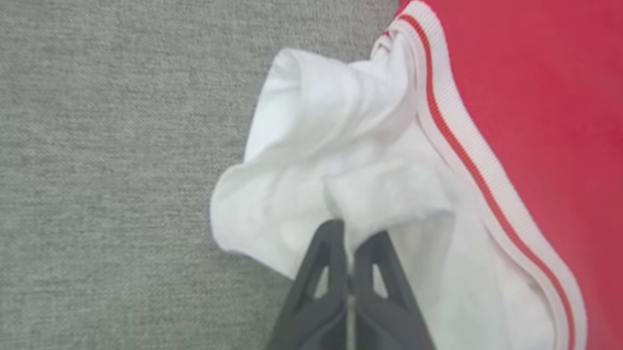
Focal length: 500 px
**Question:** Distance from camera: which is greater, the white cloth @ [332, 144] or the spot at [454, 67]?
**Answer:** spot at [454, 67]

**Question:** So how far is the white cloth @ [332, 144] from the spot at [79, 220] (centimeters)? Digits only.
**Answer:** 7.0

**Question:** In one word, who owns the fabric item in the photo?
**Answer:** Unknown

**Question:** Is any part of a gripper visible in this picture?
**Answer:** Yes, a gripper is visible.

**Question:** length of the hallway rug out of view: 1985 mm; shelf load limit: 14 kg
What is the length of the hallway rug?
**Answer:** The hallway rug is 1985 mm long.

**Question:** Which object lies further away from the lens, the spot at [164, 110] or the spot at [468, 1]?
**Answer:** spot at [468, 1]

**Question:** What depth does the camera see the spot at [585, 139] at (centimeters)? Digits only.
**Answer:** 17.7

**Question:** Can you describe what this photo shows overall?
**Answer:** A dark gripper reaches in from the bottom edge and its jaws are at a crumpled white piece of fabric with a red-striped band. Behind it is a grey woven-looking surface on the left and a plain red area on the right.

